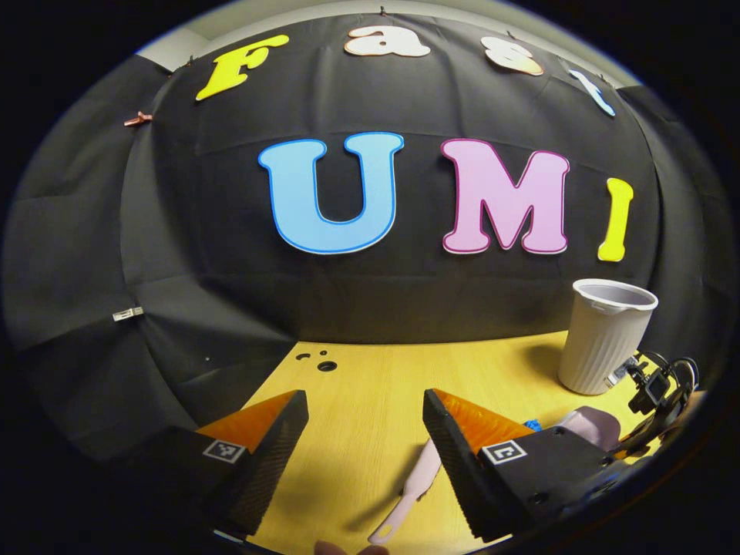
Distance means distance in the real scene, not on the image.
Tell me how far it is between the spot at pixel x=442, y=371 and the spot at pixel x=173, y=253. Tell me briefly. ~81.7 cm
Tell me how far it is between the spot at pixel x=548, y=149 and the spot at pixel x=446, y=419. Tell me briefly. ~72.6 cm
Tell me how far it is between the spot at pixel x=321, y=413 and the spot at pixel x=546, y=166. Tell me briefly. ~85.9 cm
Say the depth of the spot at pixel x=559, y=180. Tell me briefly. Maybe 46.5 cm.
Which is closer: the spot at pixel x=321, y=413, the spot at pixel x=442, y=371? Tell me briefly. The spot at pixel x=321, y=413 sits closer.
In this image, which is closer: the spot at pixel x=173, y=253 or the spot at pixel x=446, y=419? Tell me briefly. The spot at pixel x=446, y=419 is the nearer one.
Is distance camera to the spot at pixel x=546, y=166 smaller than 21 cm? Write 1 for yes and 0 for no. 0
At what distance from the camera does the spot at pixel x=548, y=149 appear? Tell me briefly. About 44.1 cm from the camera.
